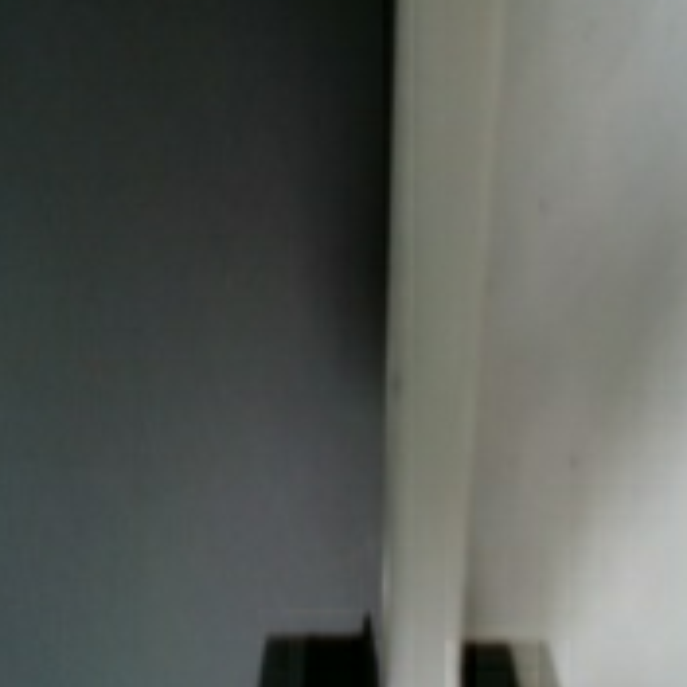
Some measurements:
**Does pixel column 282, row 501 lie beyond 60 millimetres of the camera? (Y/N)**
Y

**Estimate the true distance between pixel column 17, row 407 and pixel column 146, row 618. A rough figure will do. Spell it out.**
Thirty-one millimetres

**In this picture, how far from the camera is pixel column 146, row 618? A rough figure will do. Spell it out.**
One hundred seventeen millimetres

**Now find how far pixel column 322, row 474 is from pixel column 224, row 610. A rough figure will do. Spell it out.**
Twenty-six millimetres

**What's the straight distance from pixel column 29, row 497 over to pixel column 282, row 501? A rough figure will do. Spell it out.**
Forty-seven millimetres

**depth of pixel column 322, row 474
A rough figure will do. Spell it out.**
One hundred four millimetres

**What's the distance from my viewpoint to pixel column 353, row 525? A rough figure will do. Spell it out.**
One hundred two millimetres

